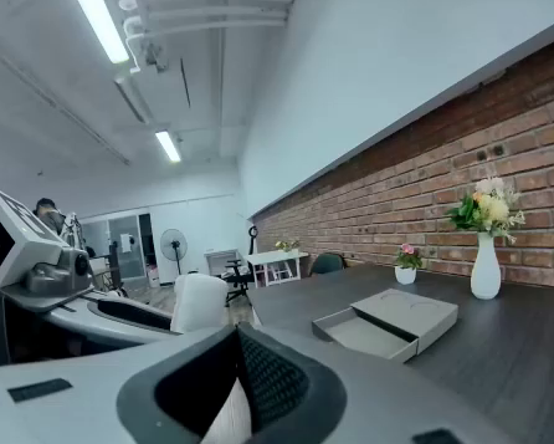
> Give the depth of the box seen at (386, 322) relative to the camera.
16.0in
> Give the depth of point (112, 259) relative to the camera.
127.4in
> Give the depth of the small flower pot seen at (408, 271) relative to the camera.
28.0in
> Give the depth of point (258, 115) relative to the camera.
97.3in
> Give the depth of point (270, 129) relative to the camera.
86.0in
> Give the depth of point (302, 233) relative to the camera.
82.5in
